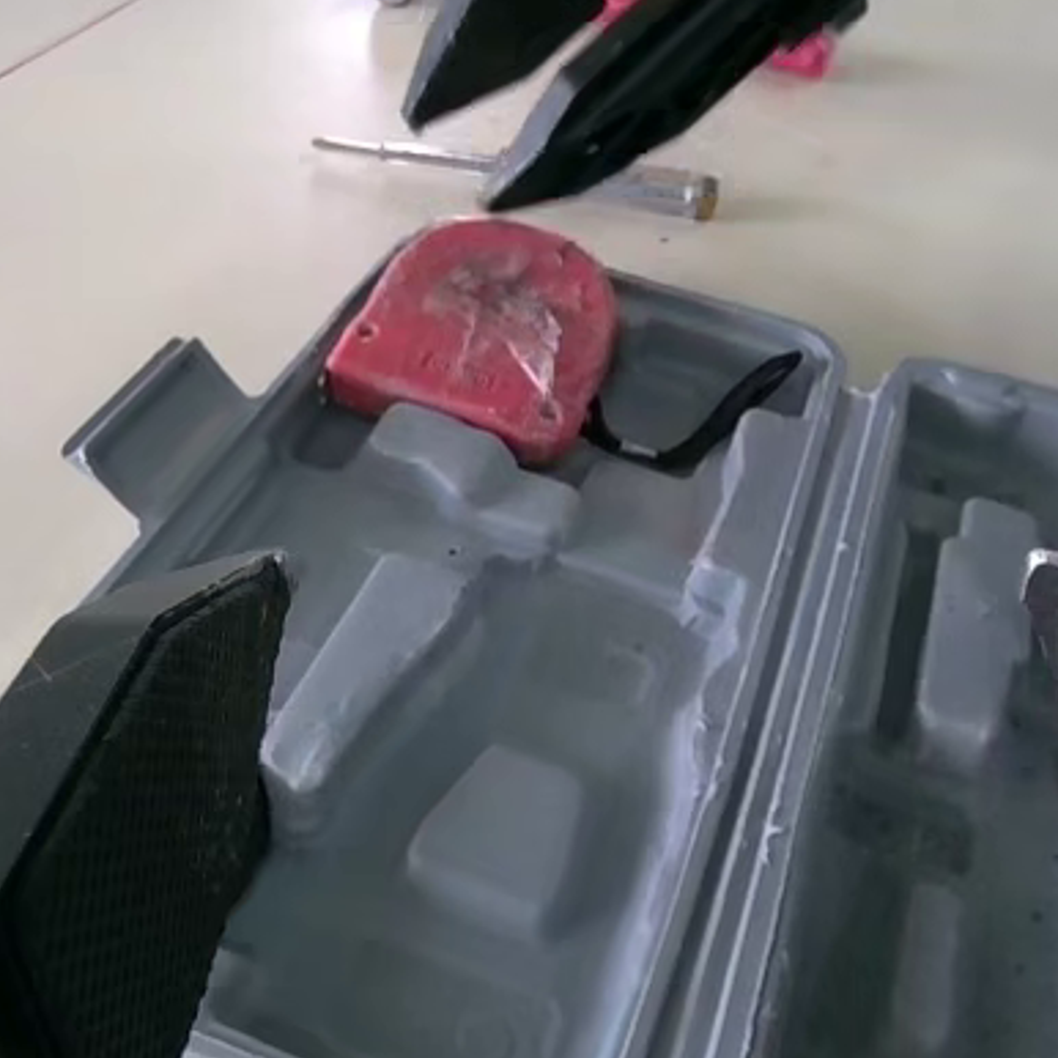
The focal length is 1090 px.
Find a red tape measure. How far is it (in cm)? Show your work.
Position in the image: (472, 338)
Opposite edges: (367, 295), (606, 367)
Size in the image = sqrt((606 - 367)^2 + (367 - 295)^2) = 250 px
Physical size ≈ 5.9 cm
Distance from the camera = focal length * physical size / size in the image = 1090 * 5.9 / 250 = 25.7 cm
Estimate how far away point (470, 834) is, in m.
0.184
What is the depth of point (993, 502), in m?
0.234
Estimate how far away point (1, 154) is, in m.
0.333
